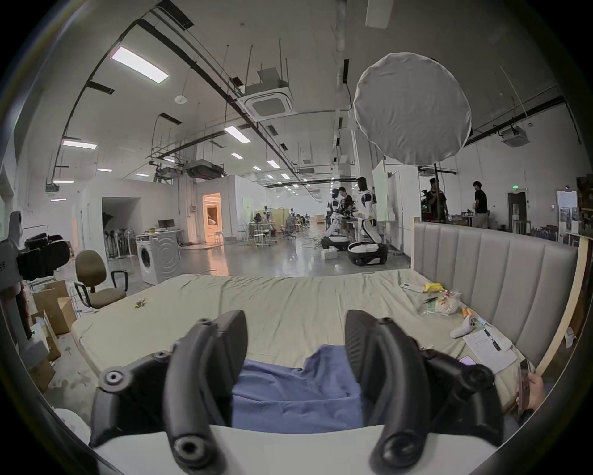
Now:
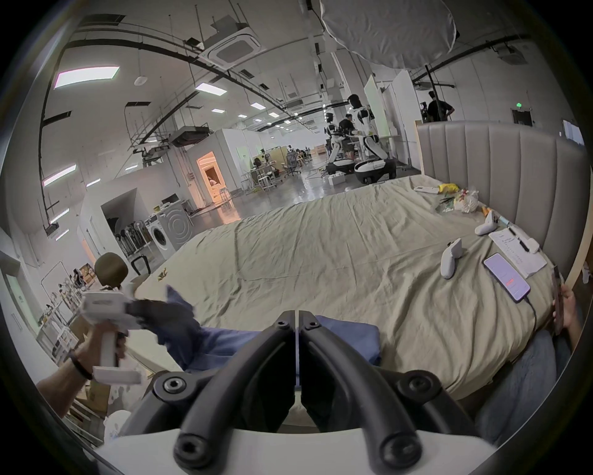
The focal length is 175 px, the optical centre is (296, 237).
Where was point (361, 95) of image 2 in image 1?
[368, 178]
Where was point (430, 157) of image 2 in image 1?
[421, 254]
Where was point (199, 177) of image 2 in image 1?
[199, 213]
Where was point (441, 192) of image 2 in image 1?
[426, 291]
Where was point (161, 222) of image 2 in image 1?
[152, 245]
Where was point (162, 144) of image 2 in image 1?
[177, 167]
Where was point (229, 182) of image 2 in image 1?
[227, 227]
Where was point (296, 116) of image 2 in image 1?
[304, 182]
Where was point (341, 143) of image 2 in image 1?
[341, 220]
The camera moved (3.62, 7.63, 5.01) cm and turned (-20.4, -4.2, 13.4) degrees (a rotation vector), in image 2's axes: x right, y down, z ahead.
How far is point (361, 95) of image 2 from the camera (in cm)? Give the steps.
Match in image 1: (368, 178)
Lens distortion: too large to triangulate
Estimated depth ≈ 411.9 cm
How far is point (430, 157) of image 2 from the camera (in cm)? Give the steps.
Match in image 1: (421, 254)
Lens distortion: too large to triangulate
Estimated depth ≈ 80.7 cm
